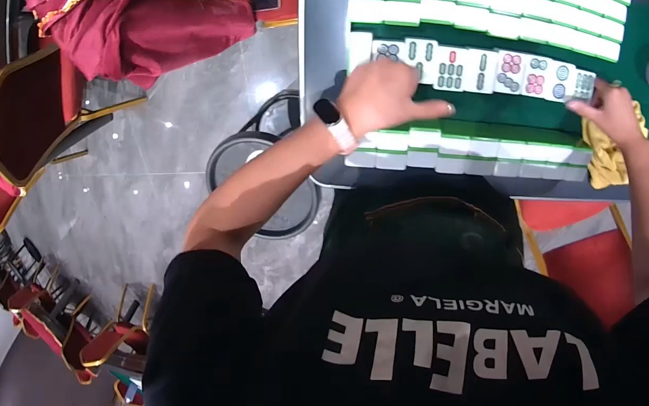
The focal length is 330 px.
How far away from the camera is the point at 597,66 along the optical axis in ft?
1.056

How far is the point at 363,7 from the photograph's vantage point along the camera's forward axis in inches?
12.71

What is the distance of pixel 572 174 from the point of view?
0.394 metres

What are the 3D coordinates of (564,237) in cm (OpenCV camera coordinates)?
(136.2, 24.5, 149.2)

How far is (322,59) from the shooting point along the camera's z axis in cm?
41.2

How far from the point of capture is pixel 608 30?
0.256 m

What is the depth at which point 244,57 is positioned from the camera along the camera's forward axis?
1185 millimetres

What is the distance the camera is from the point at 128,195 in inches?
69.04

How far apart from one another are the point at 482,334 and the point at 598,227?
1773 millimetres

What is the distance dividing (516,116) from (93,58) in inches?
27.37

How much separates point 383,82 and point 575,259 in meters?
0.865

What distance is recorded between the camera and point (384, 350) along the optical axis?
0.202 m

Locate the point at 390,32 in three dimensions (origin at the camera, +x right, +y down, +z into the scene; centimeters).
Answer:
(8.1, -22.2, 37.5)

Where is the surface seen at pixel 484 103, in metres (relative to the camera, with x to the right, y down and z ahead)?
(0.227, -0.140, 0.408)

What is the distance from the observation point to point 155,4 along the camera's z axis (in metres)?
0.440
